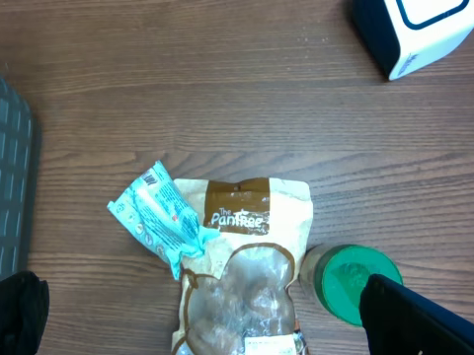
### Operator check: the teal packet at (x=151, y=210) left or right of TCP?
Left

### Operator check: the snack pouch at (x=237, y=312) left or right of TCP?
Right

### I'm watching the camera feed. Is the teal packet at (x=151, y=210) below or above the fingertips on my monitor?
Above

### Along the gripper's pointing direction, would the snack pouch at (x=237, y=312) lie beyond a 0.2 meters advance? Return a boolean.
False

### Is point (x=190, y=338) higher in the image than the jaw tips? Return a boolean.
False

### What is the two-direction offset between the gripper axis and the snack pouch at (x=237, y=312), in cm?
4.1 centimeters to the right, then 18.3 centimeters down

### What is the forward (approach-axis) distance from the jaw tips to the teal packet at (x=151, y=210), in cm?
Roughly 21.6 centimeters

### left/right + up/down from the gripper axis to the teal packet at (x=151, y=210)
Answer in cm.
4.6 centimeters to the left, then 10.6 centimeters down

